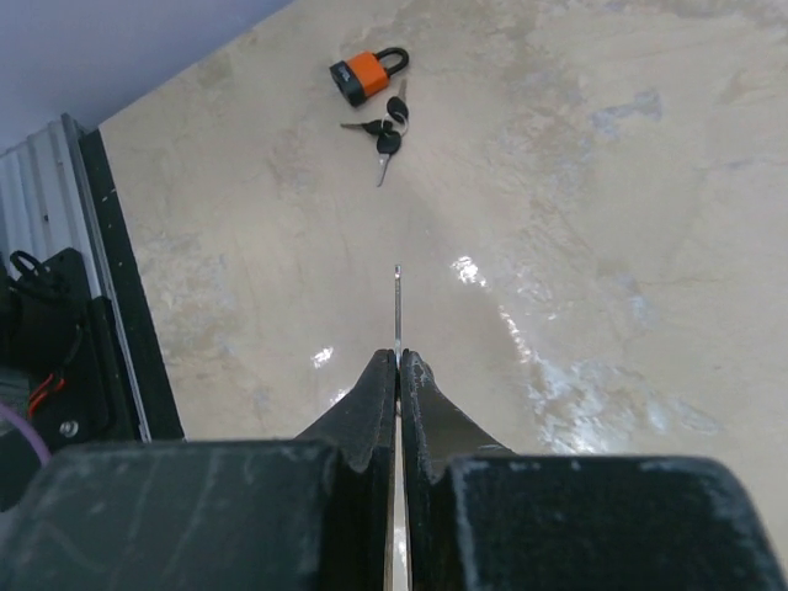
- breadth of the padlock (cm): 3.8
- Distance (the padlock @ (360, 76), the thin metal key @ (389, 142)) (cm): 7.2
